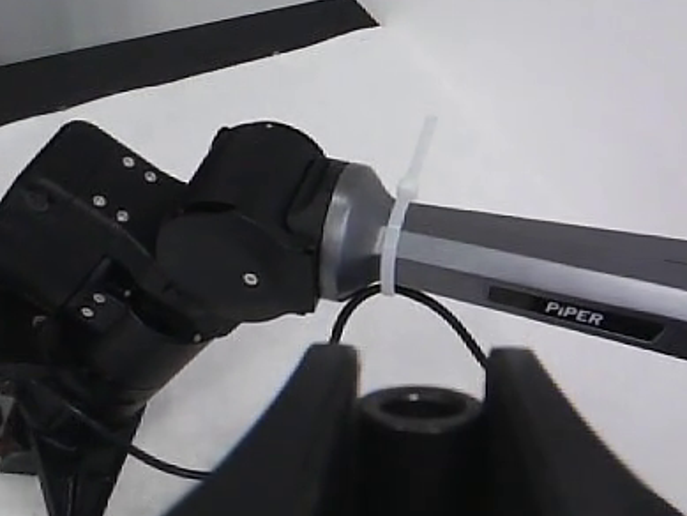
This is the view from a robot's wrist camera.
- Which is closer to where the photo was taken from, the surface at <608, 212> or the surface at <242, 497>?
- The surface at <242, 497>
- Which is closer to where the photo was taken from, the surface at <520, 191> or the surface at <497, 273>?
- The surface at <497, 273>
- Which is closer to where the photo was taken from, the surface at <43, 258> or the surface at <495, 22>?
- The surface at <43, 258>
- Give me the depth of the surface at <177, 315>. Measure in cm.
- 38.3 cm
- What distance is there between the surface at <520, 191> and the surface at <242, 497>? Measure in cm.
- 78.7 cm
